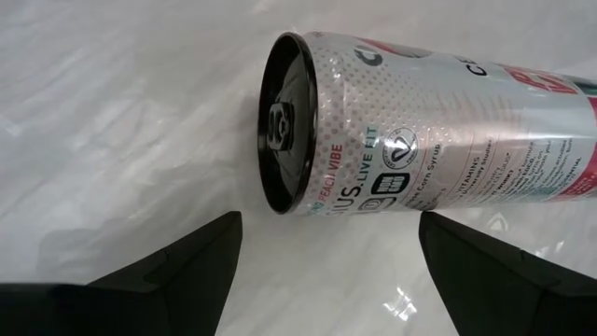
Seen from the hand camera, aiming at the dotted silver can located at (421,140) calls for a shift up.
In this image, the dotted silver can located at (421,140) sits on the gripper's right.
